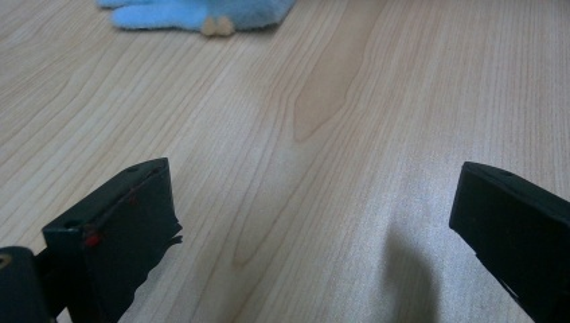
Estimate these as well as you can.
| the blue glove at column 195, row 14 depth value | 0.16 m |
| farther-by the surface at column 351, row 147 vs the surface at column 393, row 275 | 0.03 m |
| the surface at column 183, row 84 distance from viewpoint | 0.15 m |
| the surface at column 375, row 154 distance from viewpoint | 0.13 m |
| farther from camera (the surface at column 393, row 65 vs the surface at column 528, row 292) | the surface at column 393, row 65 |
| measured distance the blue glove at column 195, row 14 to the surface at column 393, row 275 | 0.16 m |
